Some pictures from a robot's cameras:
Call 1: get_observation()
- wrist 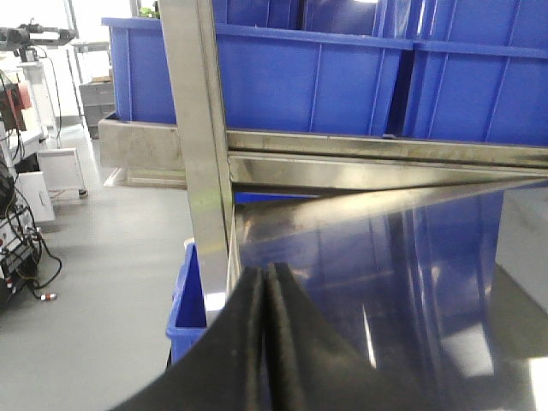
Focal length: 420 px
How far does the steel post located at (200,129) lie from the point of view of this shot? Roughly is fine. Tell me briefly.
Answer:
Somewhere near 61 cm.
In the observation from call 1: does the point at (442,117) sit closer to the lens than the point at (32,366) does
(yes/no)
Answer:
Yes.
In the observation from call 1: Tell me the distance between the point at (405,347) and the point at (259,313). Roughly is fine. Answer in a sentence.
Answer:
It comes to 27 cm.
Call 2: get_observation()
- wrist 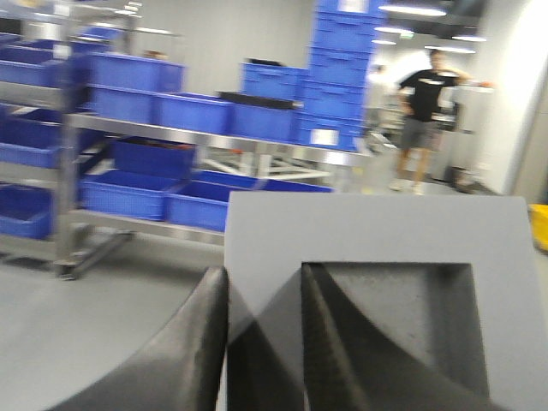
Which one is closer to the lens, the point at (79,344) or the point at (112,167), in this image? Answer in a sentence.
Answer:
The closer one is the point at (79,344).
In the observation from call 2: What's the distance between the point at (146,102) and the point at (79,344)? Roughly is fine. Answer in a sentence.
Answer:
They're about 111 cm apart.
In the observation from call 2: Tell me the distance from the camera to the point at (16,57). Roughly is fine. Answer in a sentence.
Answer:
The point at (16,57) sits about 246 cm away.
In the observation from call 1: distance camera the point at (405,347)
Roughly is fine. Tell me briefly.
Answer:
Estimated at 32 cm.
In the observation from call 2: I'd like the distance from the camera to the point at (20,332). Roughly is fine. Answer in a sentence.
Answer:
Its depth is about 182 cm.
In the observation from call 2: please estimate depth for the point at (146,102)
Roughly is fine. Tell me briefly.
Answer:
About 204 cm from the camera.
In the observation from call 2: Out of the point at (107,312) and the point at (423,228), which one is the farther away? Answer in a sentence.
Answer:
The point at (107,312) is deeper.
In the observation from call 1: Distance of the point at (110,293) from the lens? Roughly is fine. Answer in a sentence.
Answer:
I'd say 186 cm.
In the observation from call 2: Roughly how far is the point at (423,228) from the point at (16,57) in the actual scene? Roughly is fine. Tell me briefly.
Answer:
About 286 cm apart.
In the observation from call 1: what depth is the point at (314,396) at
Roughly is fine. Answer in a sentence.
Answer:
It's 6 cm away.
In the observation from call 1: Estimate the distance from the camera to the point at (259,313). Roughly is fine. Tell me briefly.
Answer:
Close to 9 cm.
